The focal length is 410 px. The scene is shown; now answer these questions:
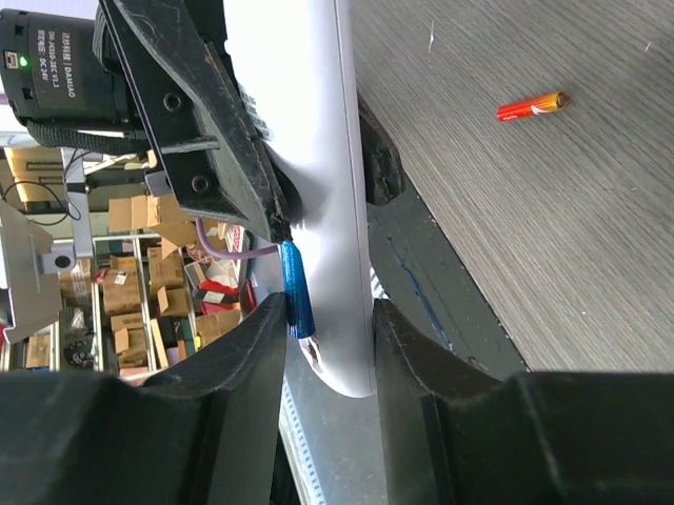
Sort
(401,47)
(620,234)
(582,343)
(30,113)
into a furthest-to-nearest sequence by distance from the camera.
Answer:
1. (401,47)
2. (582,343)
3. (620,234)
4. (30,113)

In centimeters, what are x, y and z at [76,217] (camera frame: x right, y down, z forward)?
(-44.3, -5.9, 69.0)

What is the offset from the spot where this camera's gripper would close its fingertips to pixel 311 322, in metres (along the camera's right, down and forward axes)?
(-0.006, 0.005, -0.014)

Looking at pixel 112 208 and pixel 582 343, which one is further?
pixel 112 208

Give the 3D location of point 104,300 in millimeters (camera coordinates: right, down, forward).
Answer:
(-1922, 397, 3365)

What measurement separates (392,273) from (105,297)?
3.58m

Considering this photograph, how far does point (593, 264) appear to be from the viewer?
233 millimetres

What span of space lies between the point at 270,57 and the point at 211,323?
2917mm

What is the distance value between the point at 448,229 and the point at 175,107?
243mm

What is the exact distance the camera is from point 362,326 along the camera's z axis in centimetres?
13.1

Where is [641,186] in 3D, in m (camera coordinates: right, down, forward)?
(0.155, -0.033, 0.208)

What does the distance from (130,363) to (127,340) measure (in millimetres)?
188

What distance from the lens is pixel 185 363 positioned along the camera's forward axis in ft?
0.27

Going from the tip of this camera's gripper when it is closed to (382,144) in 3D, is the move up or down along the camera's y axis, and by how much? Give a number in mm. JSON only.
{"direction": "up", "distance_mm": 44}

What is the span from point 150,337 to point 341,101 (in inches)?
141.91

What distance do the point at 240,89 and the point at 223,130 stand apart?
1.2 centimetres

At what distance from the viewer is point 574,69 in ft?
0.76

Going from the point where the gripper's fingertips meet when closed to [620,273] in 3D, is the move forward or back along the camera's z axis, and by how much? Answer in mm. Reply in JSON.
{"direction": "forward", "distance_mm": 71}

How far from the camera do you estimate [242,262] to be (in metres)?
0.82

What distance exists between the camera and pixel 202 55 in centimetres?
11.3

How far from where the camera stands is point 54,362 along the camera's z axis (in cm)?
300.2

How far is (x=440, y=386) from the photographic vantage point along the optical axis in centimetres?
6.8

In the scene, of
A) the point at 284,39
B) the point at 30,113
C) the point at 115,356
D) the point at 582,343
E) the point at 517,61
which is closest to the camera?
the point at 284,39

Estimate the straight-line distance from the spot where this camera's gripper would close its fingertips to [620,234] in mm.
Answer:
171

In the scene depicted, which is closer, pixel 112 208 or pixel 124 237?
pixel 112 208

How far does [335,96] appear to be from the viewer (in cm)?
8.9
